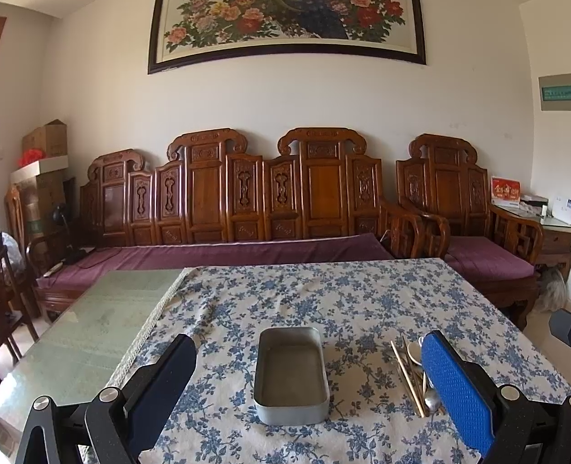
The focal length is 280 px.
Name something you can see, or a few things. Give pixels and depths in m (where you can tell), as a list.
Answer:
- empty grey metal tin (291,377): 0.484 m
- green glass table (96,334)
- blue floral tablecloth (309,302): 0.751 m

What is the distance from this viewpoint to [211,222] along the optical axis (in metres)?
1.649

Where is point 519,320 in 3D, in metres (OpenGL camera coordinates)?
(1.312, -0.473, -1.097)

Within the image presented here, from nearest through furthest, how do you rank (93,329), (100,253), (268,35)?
1. (93,329)
2. (268,35)
3. (100,253)

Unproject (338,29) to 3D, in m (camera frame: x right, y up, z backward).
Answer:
(0.295, 1.286, -1.398)

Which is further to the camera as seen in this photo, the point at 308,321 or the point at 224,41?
the point at 224,41

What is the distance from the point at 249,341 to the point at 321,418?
271 mm

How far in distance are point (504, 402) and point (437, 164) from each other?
5.970 ft

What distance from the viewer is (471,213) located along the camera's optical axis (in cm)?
155.1

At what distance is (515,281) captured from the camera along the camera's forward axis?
3.342 feet

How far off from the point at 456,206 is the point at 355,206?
690 mm

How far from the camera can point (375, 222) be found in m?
1.605

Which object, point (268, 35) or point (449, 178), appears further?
point (449, 178)

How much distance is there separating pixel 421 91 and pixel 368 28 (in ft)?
1.772

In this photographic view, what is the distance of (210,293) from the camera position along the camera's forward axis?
2.703 ft

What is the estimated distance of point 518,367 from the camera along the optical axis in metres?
0.392

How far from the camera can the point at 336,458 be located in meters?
0.303

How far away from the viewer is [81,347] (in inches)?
21.43
